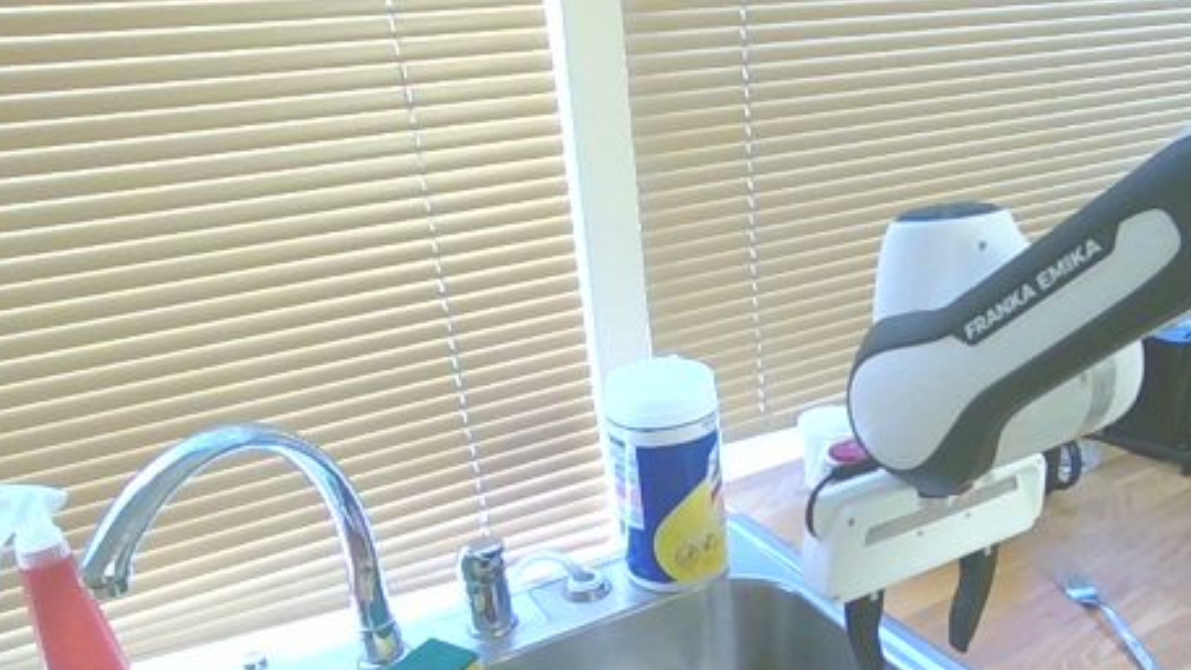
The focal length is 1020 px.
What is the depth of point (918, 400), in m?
0.522
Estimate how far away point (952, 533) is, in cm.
72.6
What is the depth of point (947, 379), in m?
0.509
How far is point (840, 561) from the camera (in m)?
0.678
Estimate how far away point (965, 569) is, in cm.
77.1
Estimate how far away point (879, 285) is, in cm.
65.0
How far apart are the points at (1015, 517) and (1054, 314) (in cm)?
32.4
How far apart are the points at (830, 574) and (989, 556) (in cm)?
15.6
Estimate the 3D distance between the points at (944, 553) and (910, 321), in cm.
25.1
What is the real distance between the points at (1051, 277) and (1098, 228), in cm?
3.0
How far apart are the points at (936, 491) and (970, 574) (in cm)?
24.0
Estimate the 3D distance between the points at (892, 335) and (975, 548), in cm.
26.6
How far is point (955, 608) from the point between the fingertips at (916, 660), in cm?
5.1
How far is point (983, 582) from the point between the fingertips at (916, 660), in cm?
8.0
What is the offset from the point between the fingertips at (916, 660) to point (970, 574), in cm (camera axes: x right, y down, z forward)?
3.8, -6.9, -1.7
